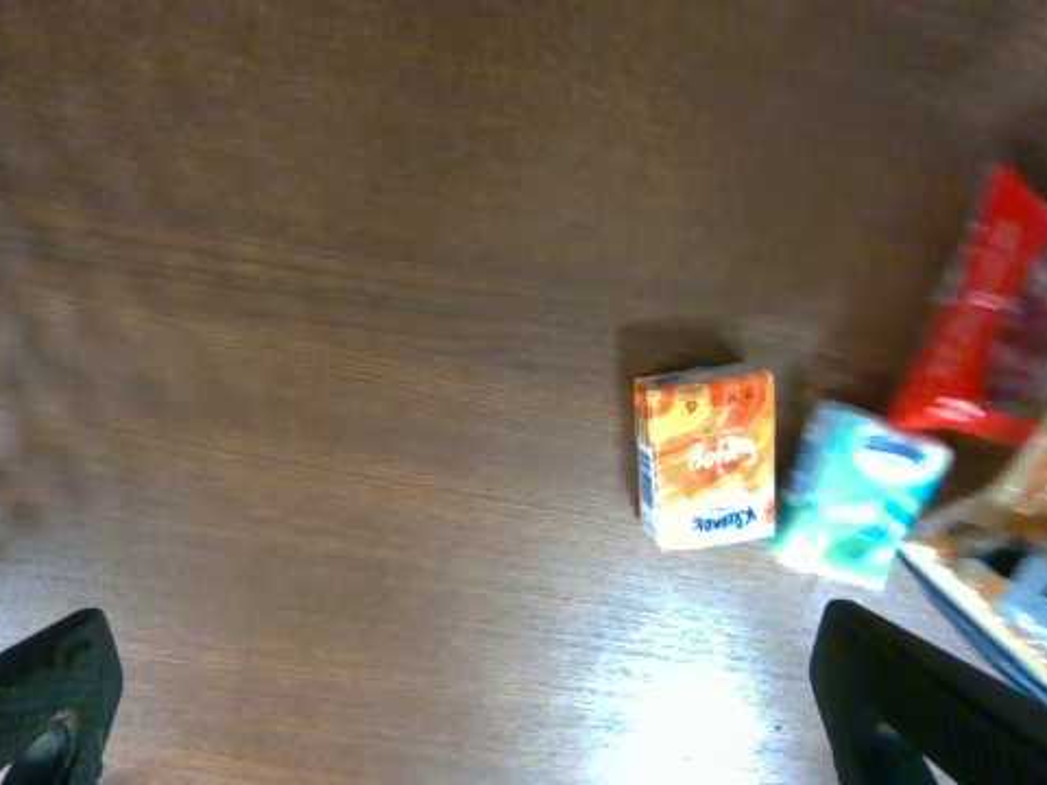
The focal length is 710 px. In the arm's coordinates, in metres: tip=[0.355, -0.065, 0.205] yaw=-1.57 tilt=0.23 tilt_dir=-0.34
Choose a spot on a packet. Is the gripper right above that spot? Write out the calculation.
Packet: at (1039, 282)
Spot straight below the gripper: (432, 352)
Error right in the image: about 0.244 m
Error up in the image: about 0.034 m
Image right, in the arm's axes = (cos(yaw), sin(yaw)) = (cos(-1.57), sin(-1.57)) = (0.001, -1.000)
Image up, in the arm's axes = (-sin(yaw), cos(yaw)) = (1.000, 0.001)
Move = error right * image right + error up * image up = 0.244 * (0.001, -1.000) + 0.034 * (1.000, 0.001) = (0.034, -0.244) m
New position = tip + move = (0.355, -0.065) + (0.034, -0.244) = (0.389, -0.309) m
Distance to move = sqrt(0.034^2 + (-0.244)^2) = 0.246 m
Lined up (within 0.02 m)? 0.246 >= 0.02, so no
